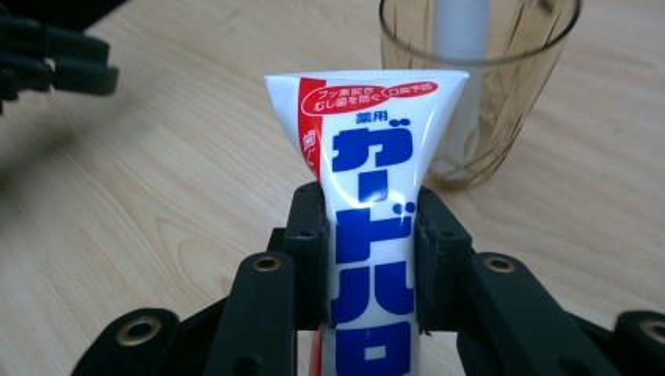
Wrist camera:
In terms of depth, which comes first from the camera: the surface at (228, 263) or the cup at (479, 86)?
The cup at (479, 86).
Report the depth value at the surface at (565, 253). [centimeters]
Roughly 17.8 centimeters.
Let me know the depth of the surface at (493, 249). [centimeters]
Roughly 18.5 centimeters.
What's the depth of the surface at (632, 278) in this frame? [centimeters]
Roughly 16.7 centimeters.
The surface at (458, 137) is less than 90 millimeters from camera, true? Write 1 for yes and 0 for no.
0
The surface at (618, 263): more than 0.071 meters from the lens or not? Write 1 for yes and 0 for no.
1
